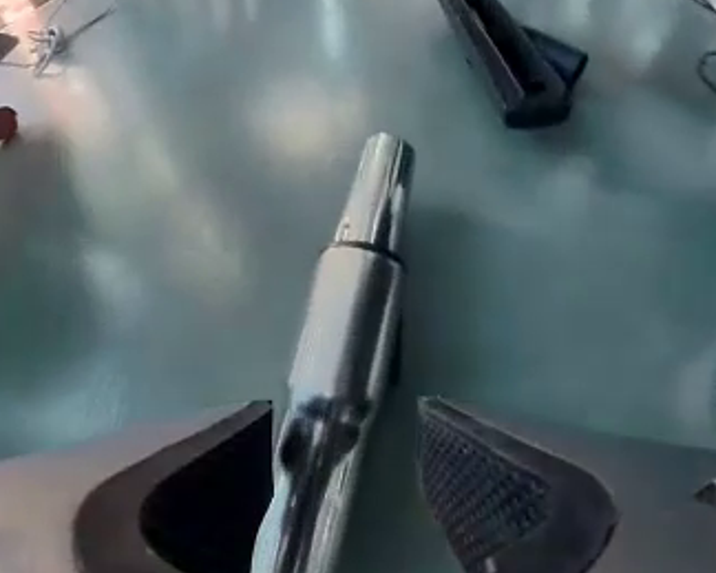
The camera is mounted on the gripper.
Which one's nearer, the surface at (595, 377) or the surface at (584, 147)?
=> The surface at (595, 377) is in front.
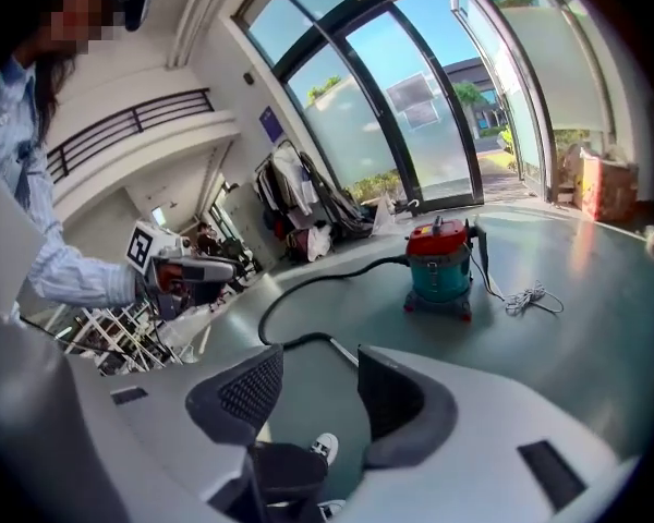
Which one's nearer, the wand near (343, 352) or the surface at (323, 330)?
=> The wand near (343, 352) is in front.
